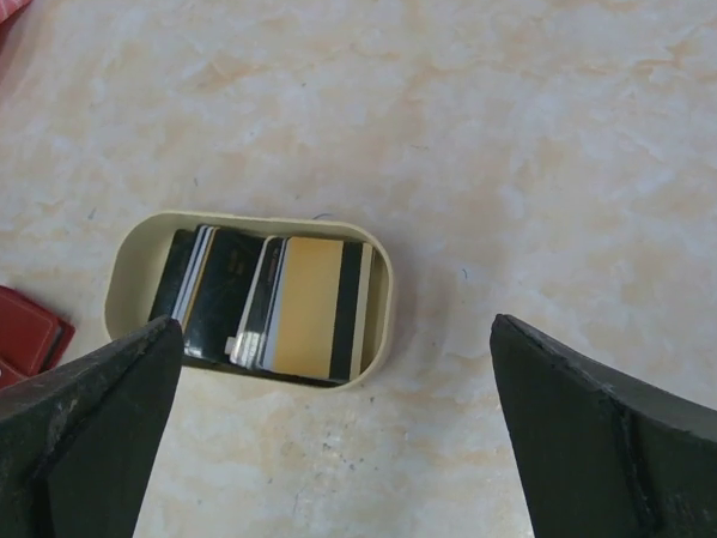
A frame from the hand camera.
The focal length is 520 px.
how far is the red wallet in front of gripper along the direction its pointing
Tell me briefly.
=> Roughly 11.2 cm.
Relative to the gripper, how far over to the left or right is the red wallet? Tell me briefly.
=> Just about 23.8 cm left.
